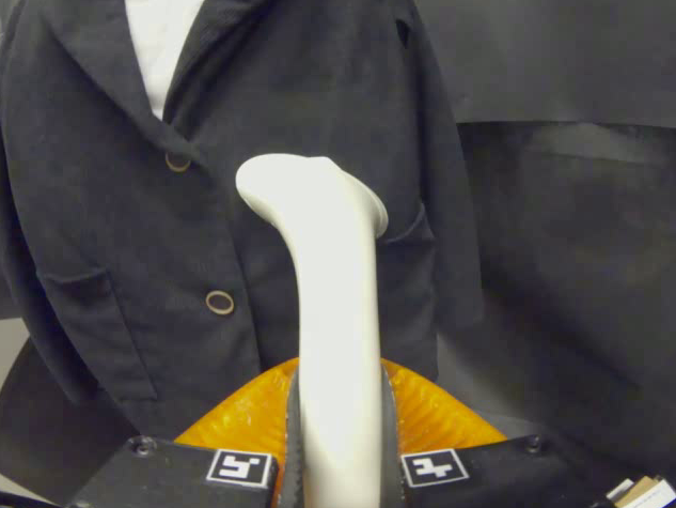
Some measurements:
<question>What's the distance from my viewpoint to the dark coat near (x=251, y=113)?
(a) 12.0 centimeters
(b) 3.5 centimeters
(c) 22.4 centimeters
(d) 6.5 centimeters</question>
<answer>c</answer>
<question>Camera distance of the spot at pixel (x=211, y=121)?
(a) 13.7 centimeters
(b) 21.8 centimeters
(c) 8.6 centimeters
(d) 34.6 centimeters</question>
<answer>b</answer>
<question>What distance separates the flap pocket near (x=80, y=285) from the camera?
(a) 167.6 centimeters
(b) 43.6 centimeters
(c) 85.5 centimeters
(d) 22.2 centimeters</question>
<answer>d</answer>
<question>Is the spot at pixel (x=422, y=325) nearer the camera than the spot at pixel (x=278, y=0), or is it the reverse?
(a) the spot at pixel (x=278, y=0)
(b) the spot at pixel (x=422, y=325)</question>
<answer>a</answer>
<question>So how far away from us is the spot at pixel (x=104, y=291) in this picture?
(a) 10.4 centimeters
(b) 23.1 centimeters
(c) 15.5 centimeters
(d) 34.3 centimeters</question>
<answer>b</answer>
